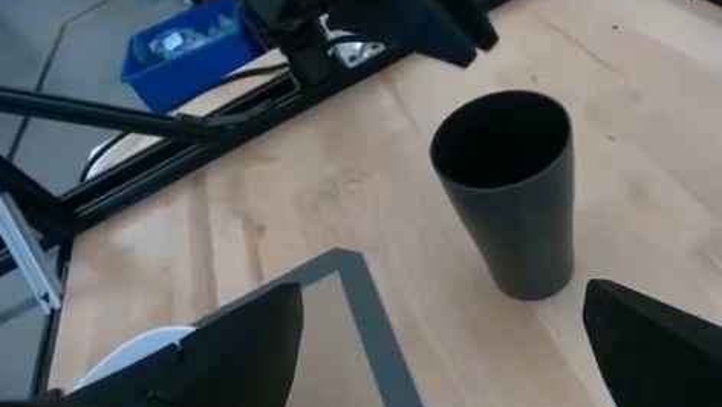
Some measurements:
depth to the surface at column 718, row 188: 33.2 cm.
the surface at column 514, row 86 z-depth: 48.4 cm.
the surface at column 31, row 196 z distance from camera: 58.3 cm.
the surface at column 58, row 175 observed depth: 256.7 cm.
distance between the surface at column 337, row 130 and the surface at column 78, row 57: 350.1 cm.
